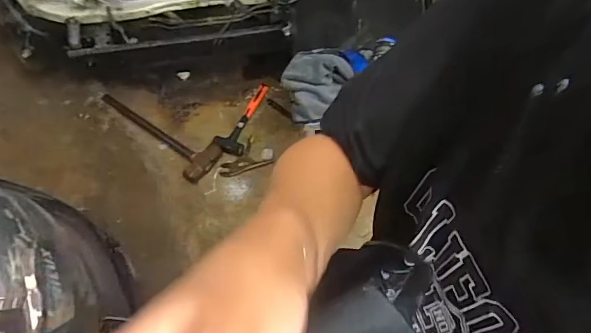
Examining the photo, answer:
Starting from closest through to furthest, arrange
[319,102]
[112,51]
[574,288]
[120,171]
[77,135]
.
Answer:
[574,288] → [319,102] → [112,51] → [120,171] → [77,135]

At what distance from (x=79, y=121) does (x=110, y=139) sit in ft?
0.873

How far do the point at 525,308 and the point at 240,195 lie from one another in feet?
4.543

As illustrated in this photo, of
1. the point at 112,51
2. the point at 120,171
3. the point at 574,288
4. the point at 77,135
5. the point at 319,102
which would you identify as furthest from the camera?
the point at 77,135

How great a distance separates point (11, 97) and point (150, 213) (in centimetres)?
77.4

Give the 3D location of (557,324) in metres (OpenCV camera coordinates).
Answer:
(0.133, 0.080, 0.216)

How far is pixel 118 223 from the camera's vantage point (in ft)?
4.815

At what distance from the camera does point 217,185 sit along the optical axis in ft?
5.202

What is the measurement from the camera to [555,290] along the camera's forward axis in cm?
21.8

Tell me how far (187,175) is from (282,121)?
43.4 centimetres

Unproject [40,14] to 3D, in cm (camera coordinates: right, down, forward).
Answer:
(-82.5, -49.1, 137.4)

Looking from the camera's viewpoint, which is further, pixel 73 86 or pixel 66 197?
pixel 73 86

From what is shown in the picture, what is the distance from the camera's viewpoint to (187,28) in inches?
64.21

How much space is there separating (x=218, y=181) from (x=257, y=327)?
1482 millimetres

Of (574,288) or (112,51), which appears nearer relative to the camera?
(574,288)

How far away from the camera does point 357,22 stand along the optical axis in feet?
5.048

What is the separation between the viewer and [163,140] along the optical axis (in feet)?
5.544

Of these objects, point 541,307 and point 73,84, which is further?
point 73,84

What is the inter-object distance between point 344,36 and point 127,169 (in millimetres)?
942

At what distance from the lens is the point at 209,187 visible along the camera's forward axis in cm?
158.2

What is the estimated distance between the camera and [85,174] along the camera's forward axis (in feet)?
5.042

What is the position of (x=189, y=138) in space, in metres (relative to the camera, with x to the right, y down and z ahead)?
(-0.430, -0.112, 1.716)

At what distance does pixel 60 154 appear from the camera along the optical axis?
1.784 metres
